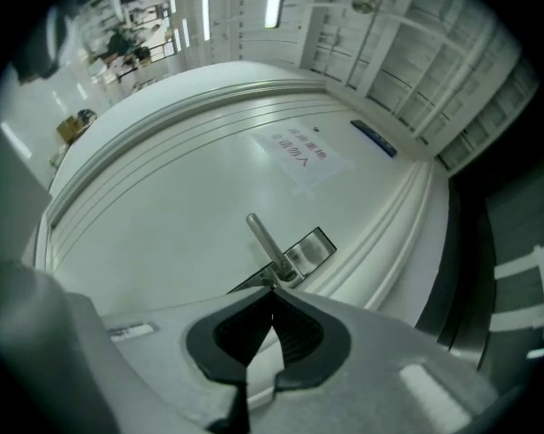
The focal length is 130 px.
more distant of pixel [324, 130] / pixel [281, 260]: pixel [324, 130]
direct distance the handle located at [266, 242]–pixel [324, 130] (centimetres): 53.1
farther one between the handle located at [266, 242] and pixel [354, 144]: pixel [354, 144]
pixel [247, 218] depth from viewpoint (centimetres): 22.3
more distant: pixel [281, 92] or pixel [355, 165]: pixel [281, 92]
